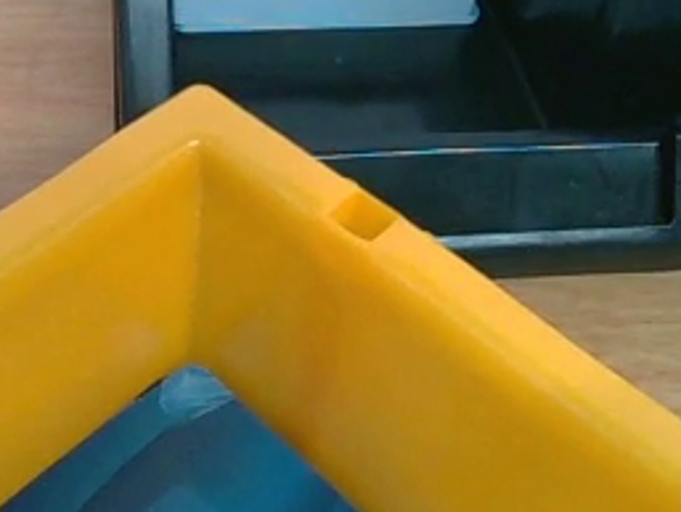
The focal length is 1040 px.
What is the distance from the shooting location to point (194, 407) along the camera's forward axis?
17.3 centimetres

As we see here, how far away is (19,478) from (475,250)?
3.68 inches

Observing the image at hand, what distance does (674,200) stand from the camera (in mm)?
209

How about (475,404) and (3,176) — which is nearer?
(475,404)

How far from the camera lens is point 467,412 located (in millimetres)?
140

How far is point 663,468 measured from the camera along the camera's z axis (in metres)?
0.126

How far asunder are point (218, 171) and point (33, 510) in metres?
0.059

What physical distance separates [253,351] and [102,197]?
1.60 inches

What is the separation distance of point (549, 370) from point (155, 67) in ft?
0.291

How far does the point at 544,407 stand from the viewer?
131mm

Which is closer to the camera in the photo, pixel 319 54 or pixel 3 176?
pixel 3 176

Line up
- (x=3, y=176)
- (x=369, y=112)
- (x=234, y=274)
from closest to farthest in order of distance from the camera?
(x=234, y=274)
(x=3, y=176)
(x=369, y=112)

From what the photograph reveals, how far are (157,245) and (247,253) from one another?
13 mm

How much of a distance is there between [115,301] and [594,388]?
6.7cm

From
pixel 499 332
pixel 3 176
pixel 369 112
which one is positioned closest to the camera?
pixel 499 332

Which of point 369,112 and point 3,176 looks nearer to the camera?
point 3,176

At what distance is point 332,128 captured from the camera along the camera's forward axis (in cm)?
26.1

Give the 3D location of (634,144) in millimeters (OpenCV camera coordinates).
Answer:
(56, -22, 205)

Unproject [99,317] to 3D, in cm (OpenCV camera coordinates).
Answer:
(-3.5, 0.9, 15.0)

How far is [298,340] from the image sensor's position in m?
0.157

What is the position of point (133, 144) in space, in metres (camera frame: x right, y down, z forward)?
(-0.029, -0.016, 0.144)

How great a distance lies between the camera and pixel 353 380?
0.153 meters

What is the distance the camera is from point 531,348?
132 mm
